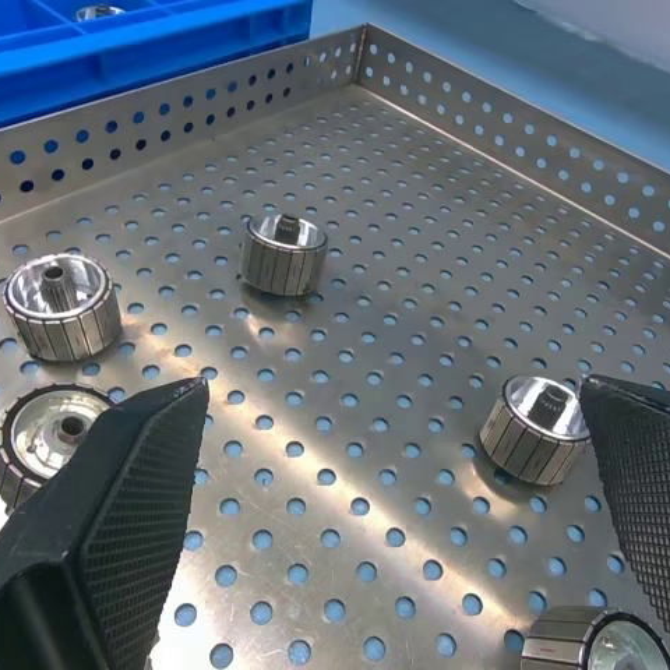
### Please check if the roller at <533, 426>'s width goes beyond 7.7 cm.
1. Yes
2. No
2

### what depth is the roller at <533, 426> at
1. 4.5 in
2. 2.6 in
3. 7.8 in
3

